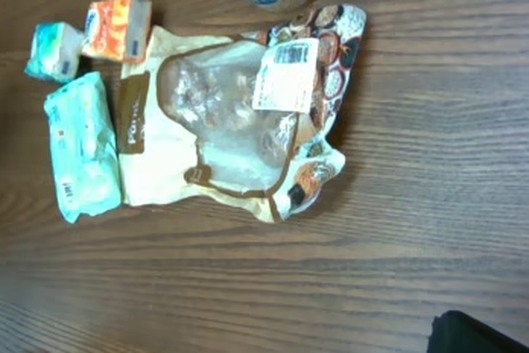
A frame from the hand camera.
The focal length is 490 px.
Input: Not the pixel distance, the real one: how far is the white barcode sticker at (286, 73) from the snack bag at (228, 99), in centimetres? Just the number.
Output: 5.1
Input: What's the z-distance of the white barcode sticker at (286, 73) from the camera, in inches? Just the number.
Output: 12.8
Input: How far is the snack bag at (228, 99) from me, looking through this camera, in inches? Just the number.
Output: 14.1
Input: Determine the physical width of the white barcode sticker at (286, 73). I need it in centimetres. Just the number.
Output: 3.8
